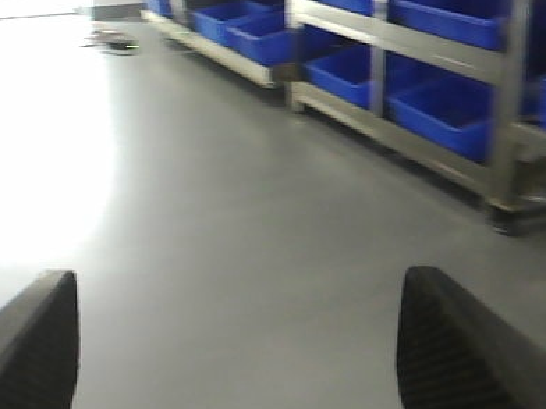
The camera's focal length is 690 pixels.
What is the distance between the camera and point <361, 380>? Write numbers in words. one hundred sixty-nine centimetres
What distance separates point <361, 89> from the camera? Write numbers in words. two hundred ninety-one centimetres
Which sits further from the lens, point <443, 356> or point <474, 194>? point <474, 194>
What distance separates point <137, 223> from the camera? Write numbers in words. two hundred thirty-seven centimetres
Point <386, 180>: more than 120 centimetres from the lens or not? yes
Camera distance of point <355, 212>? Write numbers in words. two hundred forty-four centimetres
